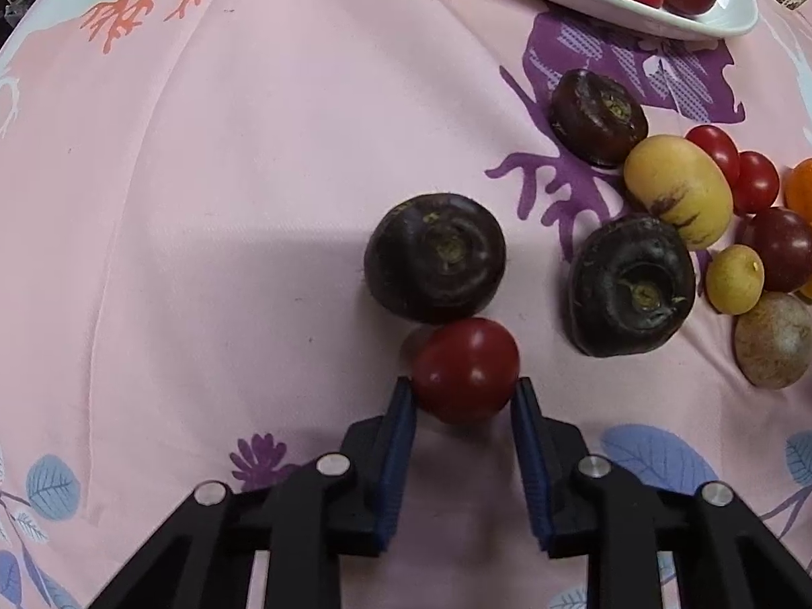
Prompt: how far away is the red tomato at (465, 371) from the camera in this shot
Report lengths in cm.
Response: About 10.9 cm.

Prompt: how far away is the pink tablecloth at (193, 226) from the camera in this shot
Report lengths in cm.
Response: About 12.5 cm.

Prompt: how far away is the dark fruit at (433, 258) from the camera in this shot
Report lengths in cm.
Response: About 12.0 cm.

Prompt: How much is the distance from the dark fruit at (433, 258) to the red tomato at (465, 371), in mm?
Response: About 34 mm.

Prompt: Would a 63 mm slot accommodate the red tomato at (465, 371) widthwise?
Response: Yep.

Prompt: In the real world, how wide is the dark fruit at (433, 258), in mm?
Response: About 43 mm.

